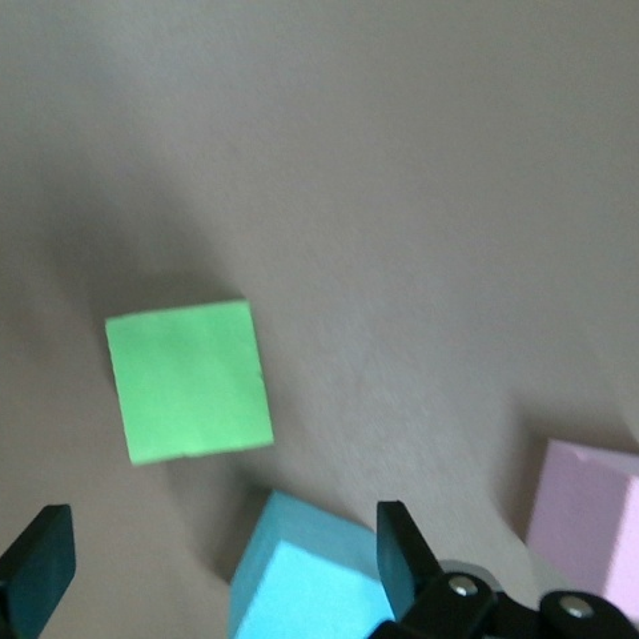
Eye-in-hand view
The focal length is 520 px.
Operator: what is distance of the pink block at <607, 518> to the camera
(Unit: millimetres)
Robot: 226 mm
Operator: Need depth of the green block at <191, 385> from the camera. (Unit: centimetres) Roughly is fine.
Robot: 21 cm
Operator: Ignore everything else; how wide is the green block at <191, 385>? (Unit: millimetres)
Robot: 58 mm
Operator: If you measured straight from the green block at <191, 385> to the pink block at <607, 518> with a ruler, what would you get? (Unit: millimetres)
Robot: 193 mm
